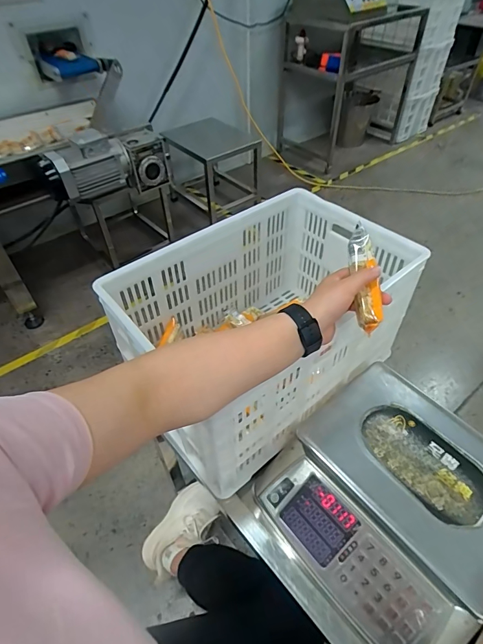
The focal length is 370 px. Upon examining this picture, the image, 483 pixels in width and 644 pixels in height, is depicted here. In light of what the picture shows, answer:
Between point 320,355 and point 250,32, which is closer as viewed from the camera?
point 320,355

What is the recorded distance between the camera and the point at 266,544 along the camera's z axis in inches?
22.58

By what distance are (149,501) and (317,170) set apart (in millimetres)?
2115

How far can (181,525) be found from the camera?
0.887 metres

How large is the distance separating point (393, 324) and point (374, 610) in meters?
0.439

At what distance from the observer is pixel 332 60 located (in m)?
2.043

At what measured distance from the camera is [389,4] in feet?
6.652

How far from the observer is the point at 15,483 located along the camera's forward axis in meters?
0.233

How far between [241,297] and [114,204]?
5.059 feet

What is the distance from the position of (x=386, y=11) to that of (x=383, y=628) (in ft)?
8.851

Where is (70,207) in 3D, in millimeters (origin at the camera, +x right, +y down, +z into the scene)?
(-920, -617, 2010)

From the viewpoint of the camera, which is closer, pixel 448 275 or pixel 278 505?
pixel 278 505

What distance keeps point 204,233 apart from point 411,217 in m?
1.730

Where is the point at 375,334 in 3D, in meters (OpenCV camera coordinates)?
(0.236, 0.022, 0.657)

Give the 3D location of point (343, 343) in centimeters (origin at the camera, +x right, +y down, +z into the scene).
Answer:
(15.3, 3.3, 56.3)

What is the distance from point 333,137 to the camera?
2343mm

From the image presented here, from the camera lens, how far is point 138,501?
1.111m

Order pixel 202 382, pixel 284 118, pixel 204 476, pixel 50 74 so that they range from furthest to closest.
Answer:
pixel 284 118 > pixel 50 74 > pixel 204 476 > pixel 202 382

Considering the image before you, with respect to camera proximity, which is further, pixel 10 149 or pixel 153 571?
pixel 10 149

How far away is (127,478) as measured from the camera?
1156 millimetres

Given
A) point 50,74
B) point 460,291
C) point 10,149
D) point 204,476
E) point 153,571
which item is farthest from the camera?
point 460,291

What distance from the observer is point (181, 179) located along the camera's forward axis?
7.507 feet

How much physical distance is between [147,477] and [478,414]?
3.690 ft
